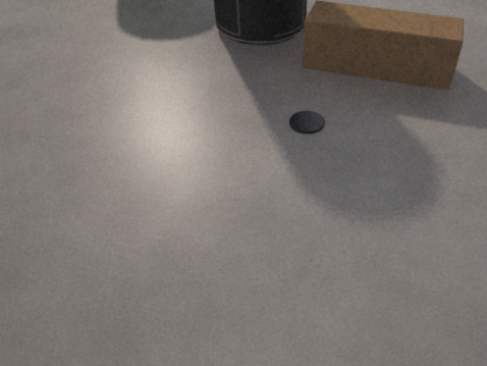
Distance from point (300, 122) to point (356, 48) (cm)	6.6
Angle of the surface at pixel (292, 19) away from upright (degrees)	0
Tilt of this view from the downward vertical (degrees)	46
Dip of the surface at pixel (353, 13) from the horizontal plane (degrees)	0
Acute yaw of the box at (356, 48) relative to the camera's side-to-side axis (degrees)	20
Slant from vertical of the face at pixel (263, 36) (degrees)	0
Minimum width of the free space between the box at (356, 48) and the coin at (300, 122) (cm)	4.7
